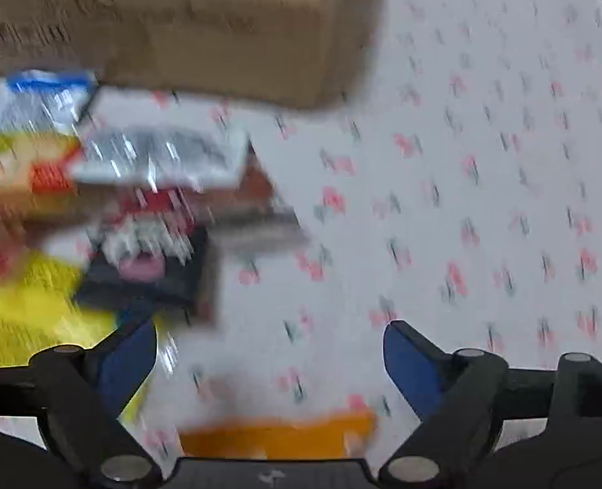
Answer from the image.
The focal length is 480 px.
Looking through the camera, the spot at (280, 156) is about 26.6 centimeters away.
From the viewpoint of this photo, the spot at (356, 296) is 22.7 centimeters away.
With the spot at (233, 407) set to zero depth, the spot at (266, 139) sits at 7.3 centimeters.
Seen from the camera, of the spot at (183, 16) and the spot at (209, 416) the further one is the spot at (183, 16).
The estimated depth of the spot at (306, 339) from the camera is 21.5 centimeters.
